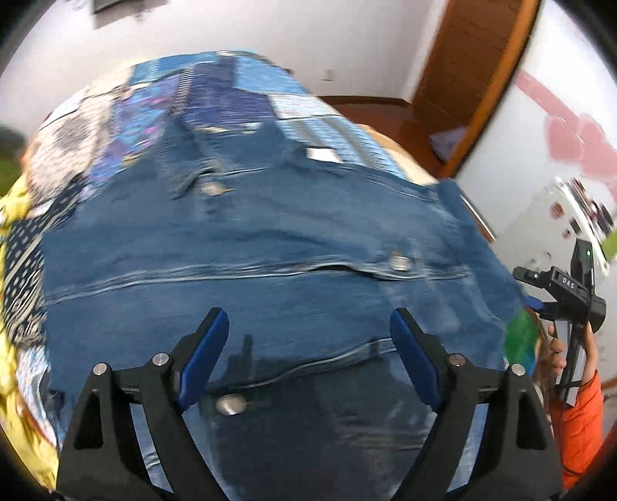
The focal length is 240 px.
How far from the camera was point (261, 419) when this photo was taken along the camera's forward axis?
5.18 inches

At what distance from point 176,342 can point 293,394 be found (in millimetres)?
95

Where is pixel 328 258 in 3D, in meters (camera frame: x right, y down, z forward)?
(0.017, 0.007, 0.202)

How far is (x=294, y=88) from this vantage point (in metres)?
0.493

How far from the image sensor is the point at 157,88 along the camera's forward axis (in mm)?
356

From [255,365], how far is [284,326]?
0.122ft

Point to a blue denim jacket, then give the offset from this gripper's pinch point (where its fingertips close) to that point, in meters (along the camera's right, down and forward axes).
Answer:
(246, 246), offset (-0.054, -0.038, 0.073)

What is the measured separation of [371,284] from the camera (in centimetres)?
18.7

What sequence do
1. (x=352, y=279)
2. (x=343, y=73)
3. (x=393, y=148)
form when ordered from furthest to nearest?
(x=343, y=73), (x=393, y=148), (x=352, y=279)

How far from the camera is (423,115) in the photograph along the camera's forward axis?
5.100 feet

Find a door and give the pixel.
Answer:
(462, 58)

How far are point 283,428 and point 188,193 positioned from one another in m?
0.236

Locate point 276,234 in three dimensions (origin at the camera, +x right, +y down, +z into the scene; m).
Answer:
(-0.029, -0.014, 0.214)

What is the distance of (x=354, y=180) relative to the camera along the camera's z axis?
26.9 centimetres

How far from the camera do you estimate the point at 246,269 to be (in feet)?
0.629

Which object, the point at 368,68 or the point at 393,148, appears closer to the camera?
the point at 393,148

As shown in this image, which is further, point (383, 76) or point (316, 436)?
point (383, 76)

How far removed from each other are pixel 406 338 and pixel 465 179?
52.02 inches

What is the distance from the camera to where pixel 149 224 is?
0.204m
